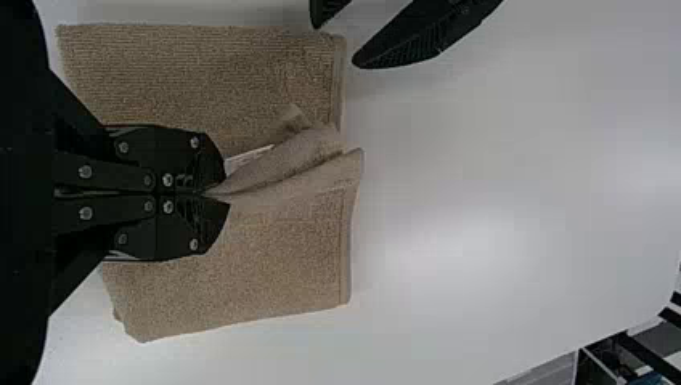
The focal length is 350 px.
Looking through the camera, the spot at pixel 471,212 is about 0.35 m away.
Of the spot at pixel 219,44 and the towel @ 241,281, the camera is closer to the spot at pixel 219,44.
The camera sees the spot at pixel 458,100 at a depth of 0.30 m.
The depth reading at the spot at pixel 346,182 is 0.25 m.
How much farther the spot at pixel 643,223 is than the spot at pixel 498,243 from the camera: 0.06 m.
